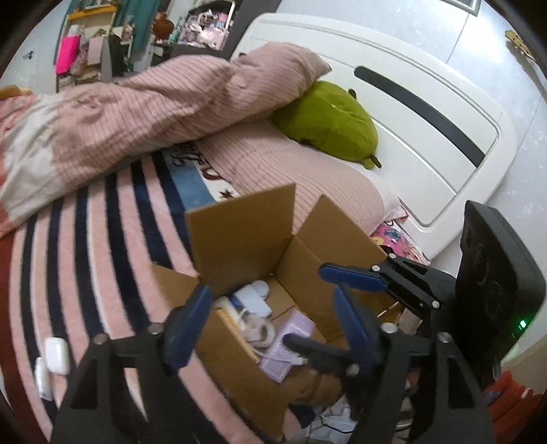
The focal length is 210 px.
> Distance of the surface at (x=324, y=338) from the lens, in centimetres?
29.5
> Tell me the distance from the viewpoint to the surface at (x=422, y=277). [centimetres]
14.4
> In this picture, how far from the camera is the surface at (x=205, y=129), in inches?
17.9
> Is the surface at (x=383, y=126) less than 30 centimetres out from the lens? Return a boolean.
false
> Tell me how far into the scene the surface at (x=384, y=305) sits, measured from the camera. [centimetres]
19.4
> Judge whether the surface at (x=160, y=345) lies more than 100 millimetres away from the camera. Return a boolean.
false
